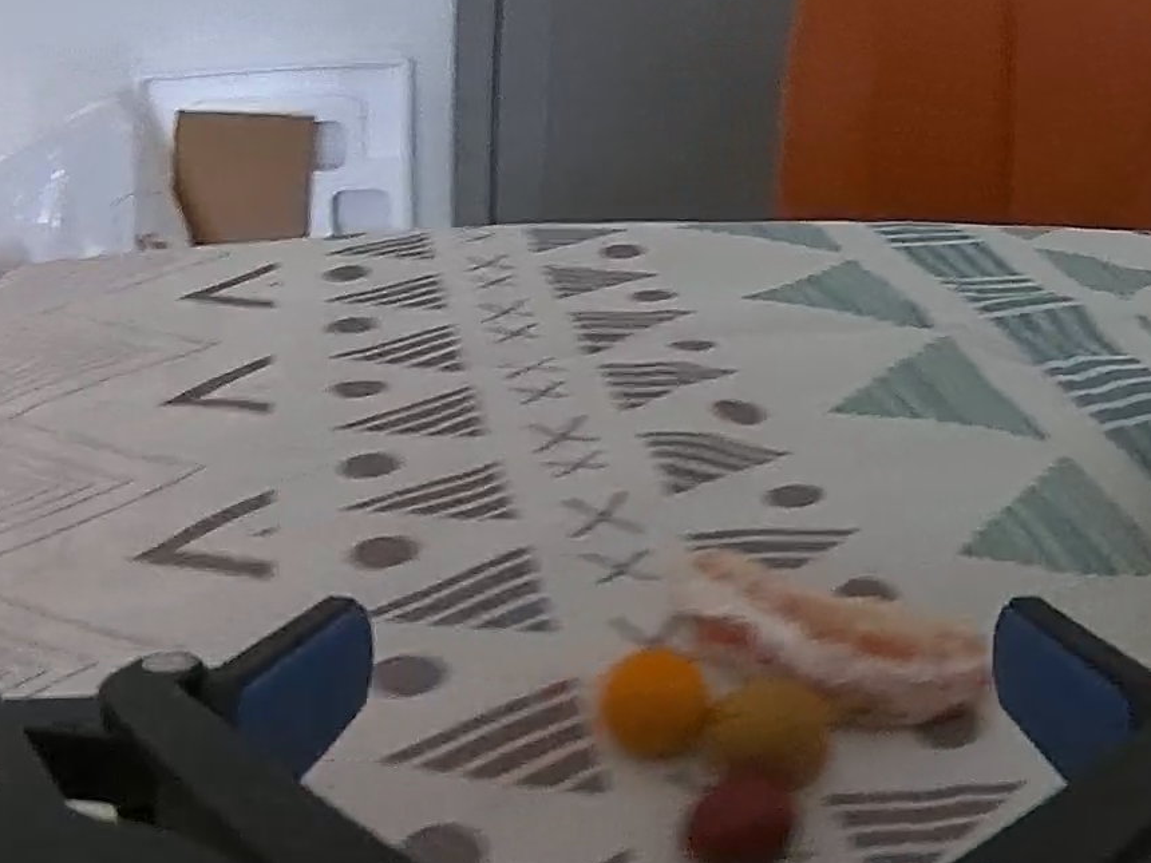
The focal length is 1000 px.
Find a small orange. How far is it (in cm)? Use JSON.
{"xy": [649, 701], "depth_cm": 21.1}
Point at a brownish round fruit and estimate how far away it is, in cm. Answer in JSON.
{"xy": [739, 827], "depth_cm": 18.7}
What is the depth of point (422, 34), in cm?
151.6
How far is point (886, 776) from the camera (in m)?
0.22
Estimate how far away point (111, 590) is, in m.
0.23
